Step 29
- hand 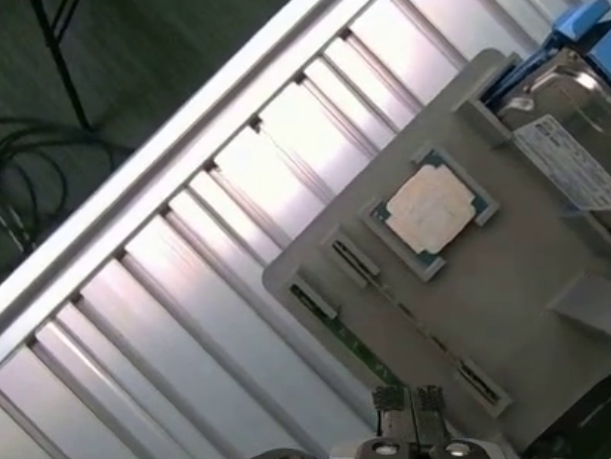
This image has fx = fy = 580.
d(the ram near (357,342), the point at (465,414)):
8.1 cm
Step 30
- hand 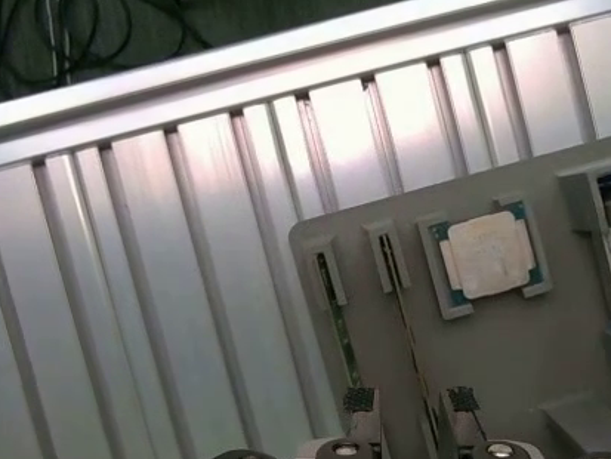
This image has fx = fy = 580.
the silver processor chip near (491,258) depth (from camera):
31.6 cm
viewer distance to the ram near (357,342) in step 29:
35.4 cm
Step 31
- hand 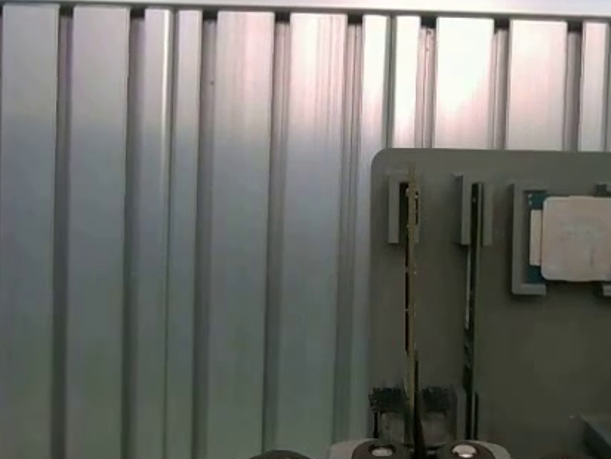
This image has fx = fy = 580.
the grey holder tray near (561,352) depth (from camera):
29.8 cm
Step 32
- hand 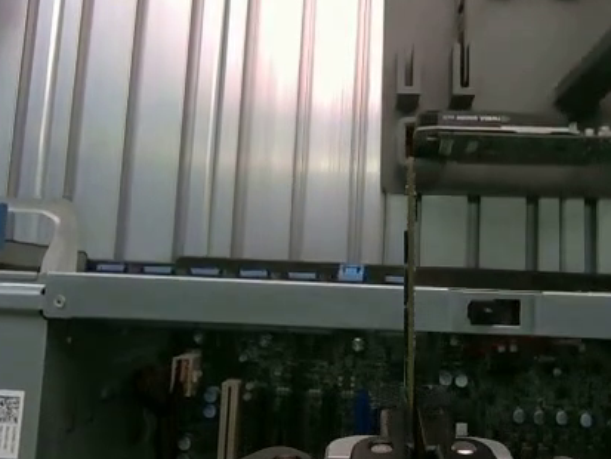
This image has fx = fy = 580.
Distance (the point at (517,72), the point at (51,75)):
32.7 cm
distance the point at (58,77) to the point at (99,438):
26.3 cm
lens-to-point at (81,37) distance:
43.2 cm
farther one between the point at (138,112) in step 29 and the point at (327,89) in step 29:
The point at (138,112) in step 29
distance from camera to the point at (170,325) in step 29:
38.3 cm
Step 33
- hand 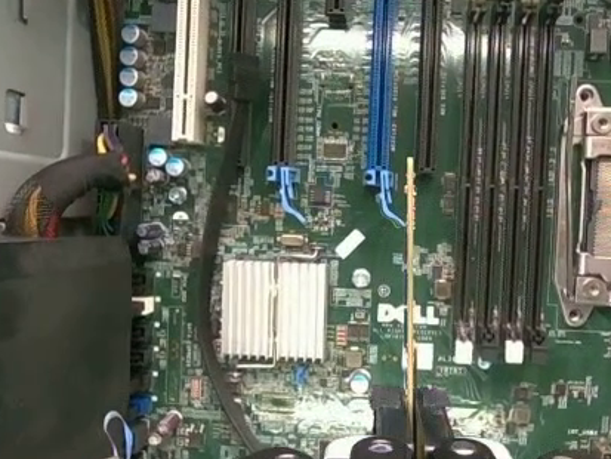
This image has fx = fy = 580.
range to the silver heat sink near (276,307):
25.2 cm
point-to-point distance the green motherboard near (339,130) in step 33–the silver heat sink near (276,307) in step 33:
8.1 cm
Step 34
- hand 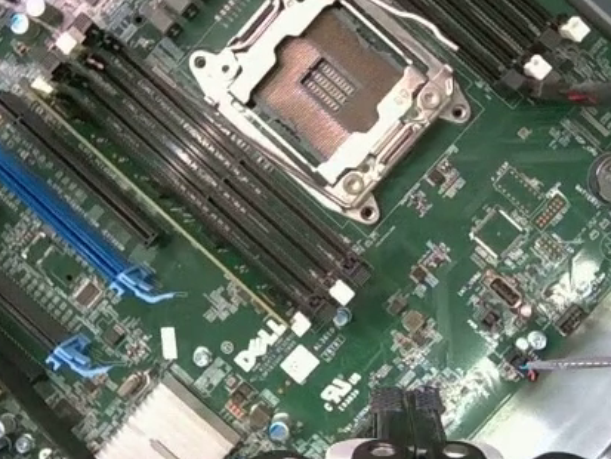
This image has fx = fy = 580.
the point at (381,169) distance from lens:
23.5 cm
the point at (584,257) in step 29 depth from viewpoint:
34.9 cm
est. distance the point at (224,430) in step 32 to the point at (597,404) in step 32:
23.1 cm
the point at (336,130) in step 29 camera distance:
36.9 cm
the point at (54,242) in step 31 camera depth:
34.1 cm
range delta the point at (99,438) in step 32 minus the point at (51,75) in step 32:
-14.2 cm
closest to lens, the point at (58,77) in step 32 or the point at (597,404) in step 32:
The point at (597,404) in step 32
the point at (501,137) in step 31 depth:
30.8 cm
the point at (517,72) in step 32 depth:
38.3 cm
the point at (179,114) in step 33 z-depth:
24.9 cm
